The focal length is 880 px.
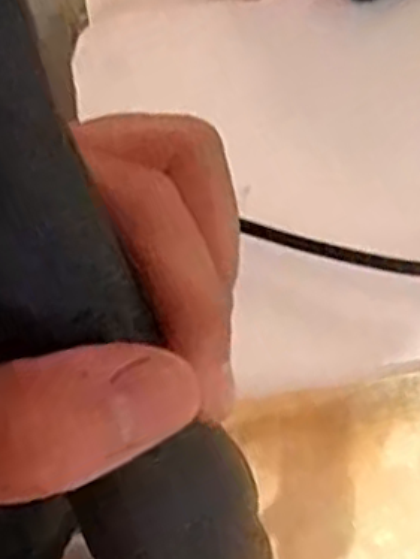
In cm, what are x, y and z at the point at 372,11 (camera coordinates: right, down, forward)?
(7.7, -12.7, 40.7)

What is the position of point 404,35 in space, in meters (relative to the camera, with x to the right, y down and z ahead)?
(0.091, -0.115, 0.405)

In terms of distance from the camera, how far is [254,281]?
33.4cm

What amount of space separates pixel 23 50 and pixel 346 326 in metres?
0.207

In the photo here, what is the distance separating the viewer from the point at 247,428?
1.052 feet

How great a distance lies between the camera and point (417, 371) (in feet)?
1.100

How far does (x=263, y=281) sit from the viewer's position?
0.336 m

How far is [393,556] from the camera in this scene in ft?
1.013

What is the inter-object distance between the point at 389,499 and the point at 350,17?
0.719 feet

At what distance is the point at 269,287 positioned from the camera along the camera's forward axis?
336 mm

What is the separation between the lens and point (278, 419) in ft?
1.053

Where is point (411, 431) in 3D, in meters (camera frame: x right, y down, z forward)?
(0.072, 0.054, 0.324)

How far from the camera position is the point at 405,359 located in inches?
13.47

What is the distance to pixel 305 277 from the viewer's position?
0.342 meters
